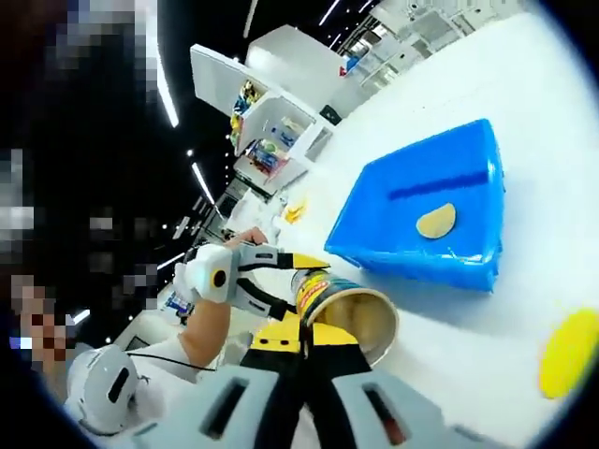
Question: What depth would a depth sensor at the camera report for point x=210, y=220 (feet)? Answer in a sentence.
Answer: The distance between the lens and point x=210, y=220 is 18.5 feet.

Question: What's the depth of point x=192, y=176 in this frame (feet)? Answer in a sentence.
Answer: The distance from the camera to point x=192, y=176 is 14.3 feet.

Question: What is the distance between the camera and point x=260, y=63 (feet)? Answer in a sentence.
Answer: Seen from the camera, point x=260, y=63 lies at a depth of 7.4 feet.

